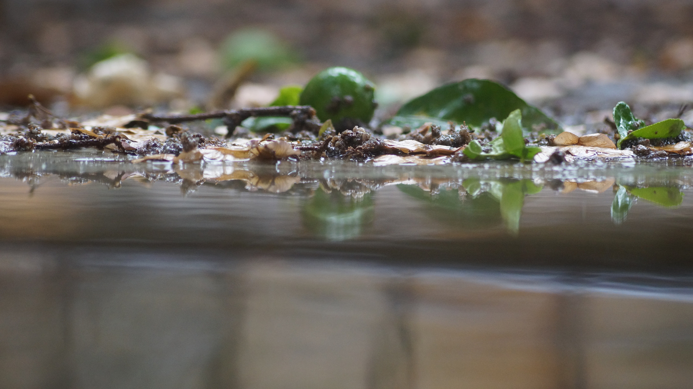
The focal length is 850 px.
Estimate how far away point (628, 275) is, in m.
0.162
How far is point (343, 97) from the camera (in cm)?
31.5
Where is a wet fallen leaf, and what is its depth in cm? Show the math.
Location: (420, 147)
Endpoints: (384, 143), (460, 148)
Apparent size = sqrt((460 - 384)^2 + (148 - 143)^2) = 76 px
Actual size: about 2.4 cm
Depth = focal length * actual size / apparent size = 850 * 2.4 / 76 = 26.8 cm
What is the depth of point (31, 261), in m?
0.165
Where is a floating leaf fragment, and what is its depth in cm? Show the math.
Location: (409, 160)
Endpoints: (373, 160), (449, 160)
Apparent size = 449 - 373 = 76 px
Actual size: about 2.3 cm
Depth = focal length * actual size / apparent size = 850 * 2.3 / 76 = 25.7 cm
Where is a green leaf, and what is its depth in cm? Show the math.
Location: (472, 107)
Endpoints: (404, 105), (559, 127)
Apparent size = sqrt((559 - 404)^2 + (127 - 105)^2) = 157 px
Actual size: about 6.1 cm
Depth = focal length * actual size / apparent size = 850 * 6.1 / 157 = 33.0 cm
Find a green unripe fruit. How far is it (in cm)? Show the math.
Location: (340, 97)
Endpoints: (305, 87), (376, 106)
Apparent size = sqrt((376 - 305)^2 + (106 - 87)^2) = 73 px
Actual size: about 2.7 cm
Depth = focal length * actual size / apparent size = 850 * 2.7 / 73 = 31.4 cm
